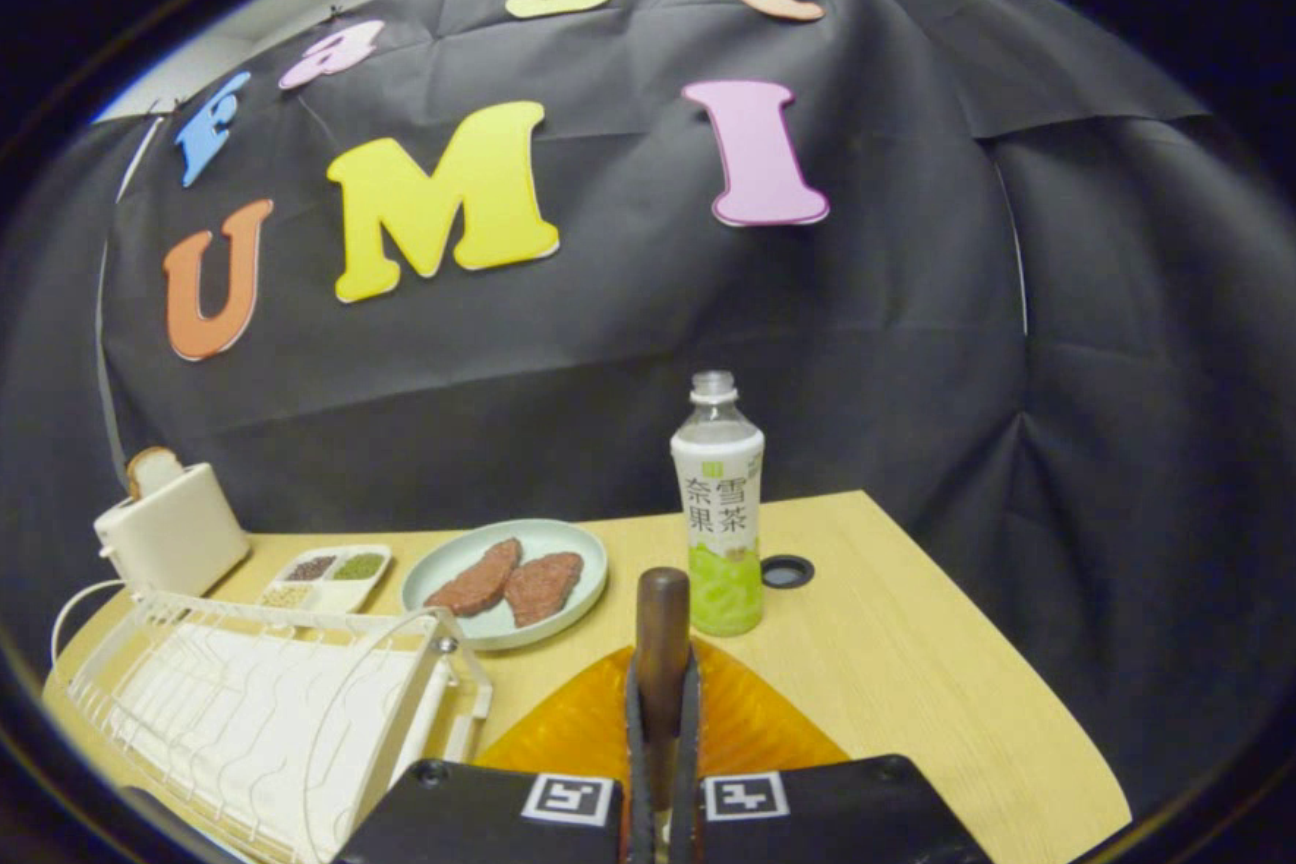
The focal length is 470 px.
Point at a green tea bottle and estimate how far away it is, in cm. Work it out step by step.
Position in the image: (718, 508)
Opposite edges: (681, 503), (759, 503)
Span in the image = 759 - 681 = 78 px
True span ≈ 4.9 cm
Depth = focal length * true span / span in the image = 470 * 4.9 / 78 = 29.5 cm
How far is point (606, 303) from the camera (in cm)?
57.1
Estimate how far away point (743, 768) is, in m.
0.075
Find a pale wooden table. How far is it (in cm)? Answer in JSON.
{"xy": [914, 669], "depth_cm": 26.6}
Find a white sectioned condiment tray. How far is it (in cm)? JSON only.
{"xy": [328, 577], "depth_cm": 42.7}
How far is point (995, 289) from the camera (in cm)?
55.6
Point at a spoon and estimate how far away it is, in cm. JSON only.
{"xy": [662, 633], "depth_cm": 11.2}
